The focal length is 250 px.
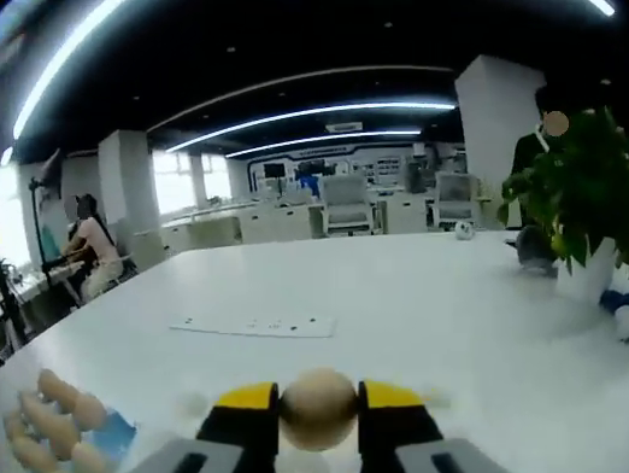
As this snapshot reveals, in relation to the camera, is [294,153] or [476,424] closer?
[476,424]

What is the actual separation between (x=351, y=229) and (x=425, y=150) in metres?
4.252

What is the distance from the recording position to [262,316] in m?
0.393

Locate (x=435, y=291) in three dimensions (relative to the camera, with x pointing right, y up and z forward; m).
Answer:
(0.213, -0.093, 0.402)

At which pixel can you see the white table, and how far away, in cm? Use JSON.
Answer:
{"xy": [436, 316], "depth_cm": 32.3}

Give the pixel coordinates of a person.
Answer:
[90,246]

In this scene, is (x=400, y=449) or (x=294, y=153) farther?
(x=294, y=153)

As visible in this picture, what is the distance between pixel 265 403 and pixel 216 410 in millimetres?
20

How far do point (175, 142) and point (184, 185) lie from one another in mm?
1121

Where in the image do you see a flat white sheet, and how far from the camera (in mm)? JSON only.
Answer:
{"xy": [252, 326], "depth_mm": 364}

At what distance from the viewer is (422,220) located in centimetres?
230.1

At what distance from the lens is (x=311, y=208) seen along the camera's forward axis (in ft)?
8.240

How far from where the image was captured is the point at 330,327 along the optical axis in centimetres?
33.8

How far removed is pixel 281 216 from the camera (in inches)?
100.07

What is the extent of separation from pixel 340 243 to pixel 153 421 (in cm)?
74.1

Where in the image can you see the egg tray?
(113, 434)

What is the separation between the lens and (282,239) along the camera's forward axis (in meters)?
2.581

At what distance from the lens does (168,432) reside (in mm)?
133

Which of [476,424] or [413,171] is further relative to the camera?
[413,171]

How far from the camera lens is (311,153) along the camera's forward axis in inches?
219.28

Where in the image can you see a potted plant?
(587, 202)

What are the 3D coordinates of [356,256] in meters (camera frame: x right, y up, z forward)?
(0.109, -0.052, 0.660)
